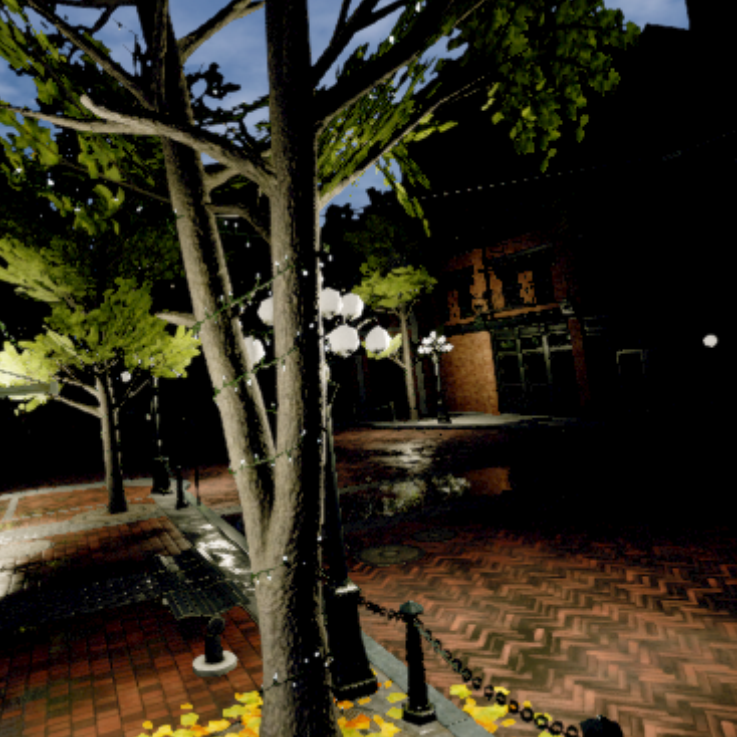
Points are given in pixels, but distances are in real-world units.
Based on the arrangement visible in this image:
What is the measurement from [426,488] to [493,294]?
482 inches

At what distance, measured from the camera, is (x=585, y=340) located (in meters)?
23.0

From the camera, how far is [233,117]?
6.72 metres

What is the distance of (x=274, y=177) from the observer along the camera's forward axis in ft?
13.8

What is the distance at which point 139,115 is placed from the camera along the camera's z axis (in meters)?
3.76

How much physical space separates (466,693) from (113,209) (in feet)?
17.6

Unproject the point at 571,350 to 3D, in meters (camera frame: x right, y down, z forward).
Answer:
(7.09, -0.80, 23.84)

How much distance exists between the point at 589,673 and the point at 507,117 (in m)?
4.92

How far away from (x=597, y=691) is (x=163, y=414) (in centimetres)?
3119

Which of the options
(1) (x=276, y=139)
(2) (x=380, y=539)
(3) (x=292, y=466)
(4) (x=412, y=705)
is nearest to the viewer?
(1) (x=276, y=139)

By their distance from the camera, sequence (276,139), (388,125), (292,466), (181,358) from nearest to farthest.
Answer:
(388,125), (276,139), (292,466), (181,358)

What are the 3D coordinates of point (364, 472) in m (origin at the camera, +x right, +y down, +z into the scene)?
(-0.18, 2.63, 17.34)

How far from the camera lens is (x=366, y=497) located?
14.4 meters

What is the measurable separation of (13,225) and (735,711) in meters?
12.6

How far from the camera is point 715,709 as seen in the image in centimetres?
564

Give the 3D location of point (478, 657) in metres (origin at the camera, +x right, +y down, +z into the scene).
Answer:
(1.02, 2.72, 6.69)

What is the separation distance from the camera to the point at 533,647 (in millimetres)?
6847

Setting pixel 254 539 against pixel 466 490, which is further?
pixel 466 490

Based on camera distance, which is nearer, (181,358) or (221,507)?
(181,358)

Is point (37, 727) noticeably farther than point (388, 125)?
Yes

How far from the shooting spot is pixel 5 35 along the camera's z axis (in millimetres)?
3452

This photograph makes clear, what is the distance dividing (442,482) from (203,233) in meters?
11.2

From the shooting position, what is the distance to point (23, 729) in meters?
5.55
